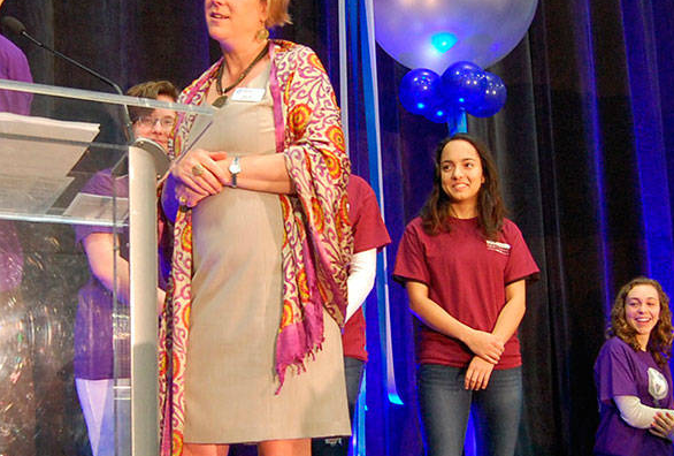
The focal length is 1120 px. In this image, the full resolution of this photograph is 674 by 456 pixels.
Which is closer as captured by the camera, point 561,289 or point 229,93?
point 229,93

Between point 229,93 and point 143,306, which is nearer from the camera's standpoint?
point 143,306

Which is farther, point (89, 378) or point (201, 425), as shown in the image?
point (201, 425)

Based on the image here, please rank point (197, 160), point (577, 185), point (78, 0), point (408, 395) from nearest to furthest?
point (197, 160), point (78, 0), point (408, 395), point (577, 185)

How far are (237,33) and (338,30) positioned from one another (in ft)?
6.21

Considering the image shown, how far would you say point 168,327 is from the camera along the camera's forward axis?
1955mm

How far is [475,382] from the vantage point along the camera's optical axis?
11.2 feet

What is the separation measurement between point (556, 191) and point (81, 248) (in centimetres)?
350

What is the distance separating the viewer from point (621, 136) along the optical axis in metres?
5.00

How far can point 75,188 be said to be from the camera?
144 centimetres

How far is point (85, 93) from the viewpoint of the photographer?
53.9 inches

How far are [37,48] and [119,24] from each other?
343mm

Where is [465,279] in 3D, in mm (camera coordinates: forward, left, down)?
(3519, -402, 161)

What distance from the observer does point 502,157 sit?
14.6 ft

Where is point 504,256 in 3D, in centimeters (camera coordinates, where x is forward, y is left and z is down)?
(360, -54, 9)

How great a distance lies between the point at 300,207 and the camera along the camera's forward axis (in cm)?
201

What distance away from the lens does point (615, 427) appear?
12.8 feet

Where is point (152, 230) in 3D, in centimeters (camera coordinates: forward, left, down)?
(155, 26, 0)

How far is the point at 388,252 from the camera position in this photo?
4.11 metres

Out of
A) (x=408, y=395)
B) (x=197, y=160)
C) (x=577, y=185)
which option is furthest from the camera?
(x=577, y=185)

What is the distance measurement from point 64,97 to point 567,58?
377cm

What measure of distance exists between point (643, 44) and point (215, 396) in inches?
151

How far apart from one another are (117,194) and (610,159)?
380cm
